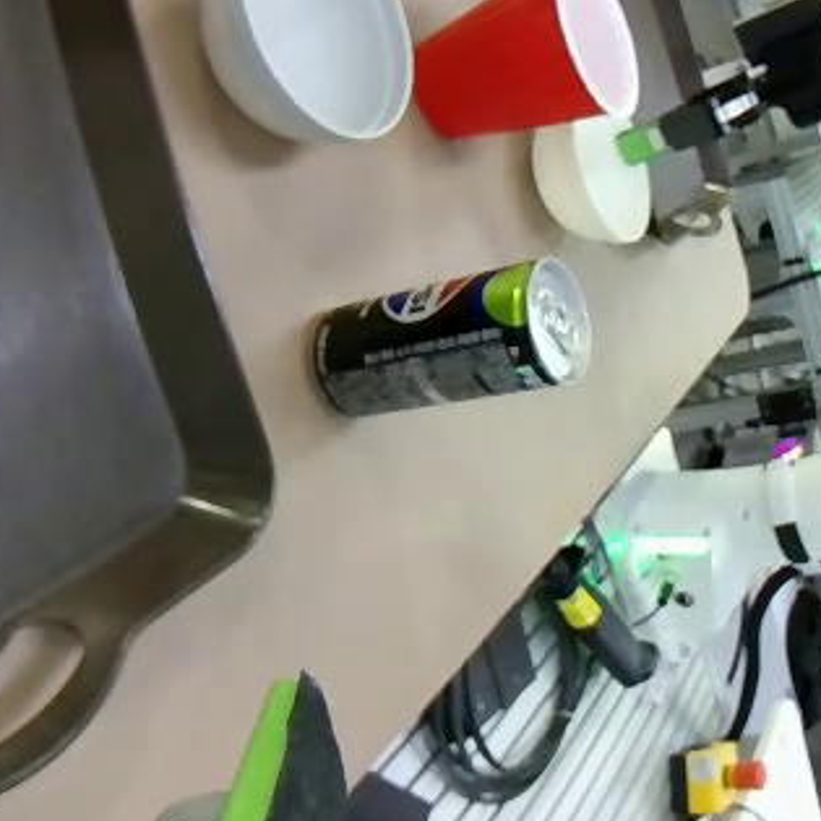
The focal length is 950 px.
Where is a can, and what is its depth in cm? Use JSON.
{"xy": [496, 332], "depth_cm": 37.6}
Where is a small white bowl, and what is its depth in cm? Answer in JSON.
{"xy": [303, 16], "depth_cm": 44.1}
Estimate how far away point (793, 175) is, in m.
2.938
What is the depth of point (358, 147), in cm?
50.4
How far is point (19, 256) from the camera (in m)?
0.302
